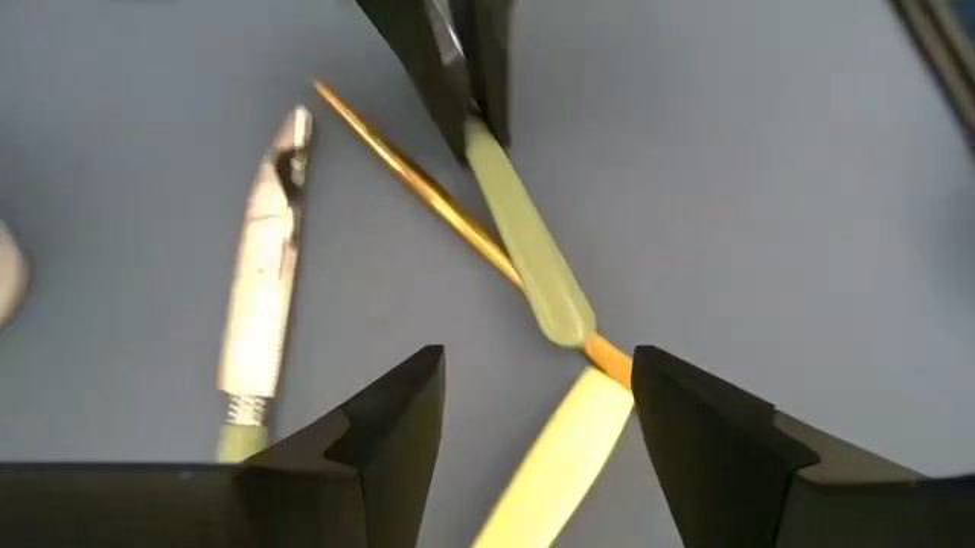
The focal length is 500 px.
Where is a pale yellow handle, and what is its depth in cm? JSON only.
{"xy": [573, 446], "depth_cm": 14.7}
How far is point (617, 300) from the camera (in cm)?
17.6
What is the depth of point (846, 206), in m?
0.192
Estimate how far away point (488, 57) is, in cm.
16.6
